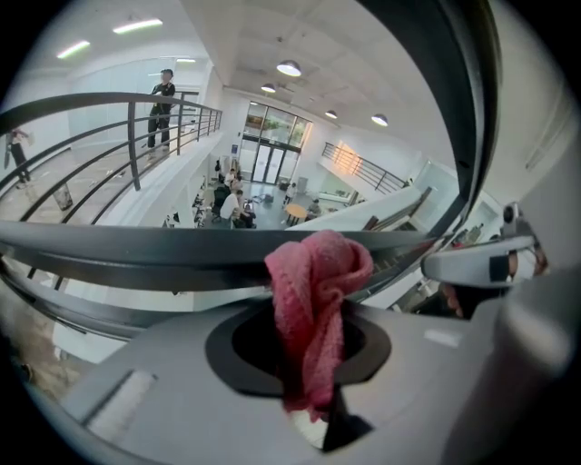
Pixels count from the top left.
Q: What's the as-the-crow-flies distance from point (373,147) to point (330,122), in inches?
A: 127.8 in.
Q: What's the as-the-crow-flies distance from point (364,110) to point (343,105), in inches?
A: 61.5 in.
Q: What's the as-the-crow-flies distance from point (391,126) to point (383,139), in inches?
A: 24.8 in.
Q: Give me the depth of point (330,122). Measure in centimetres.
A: 641.9 cm.
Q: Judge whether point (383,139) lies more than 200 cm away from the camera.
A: Yes.
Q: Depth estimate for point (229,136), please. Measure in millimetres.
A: 5620 mm.
